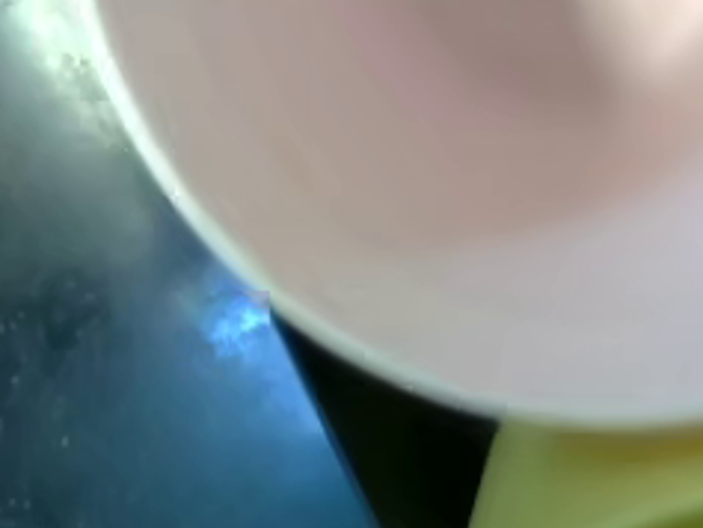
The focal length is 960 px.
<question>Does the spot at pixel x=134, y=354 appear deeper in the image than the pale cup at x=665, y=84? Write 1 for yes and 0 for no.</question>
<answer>1</answer>
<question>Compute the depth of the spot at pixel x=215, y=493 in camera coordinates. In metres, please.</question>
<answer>0.184 m, roughly.</answer>
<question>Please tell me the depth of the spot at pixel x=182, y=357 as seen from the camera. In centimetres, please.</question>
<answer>Roughly 17.8 cm.</answer>
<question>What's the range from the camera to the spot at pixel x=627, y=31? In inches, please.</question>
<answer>Roughly 5.8 in.</answer>
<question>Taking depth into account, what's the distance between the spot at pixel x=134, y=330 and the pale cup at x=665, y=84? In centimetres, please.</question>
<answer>Straight line: 10.0 cm.</answer>
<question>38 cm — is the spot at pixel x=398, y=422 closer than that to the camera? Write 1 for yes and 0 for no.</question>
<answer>1</answer>
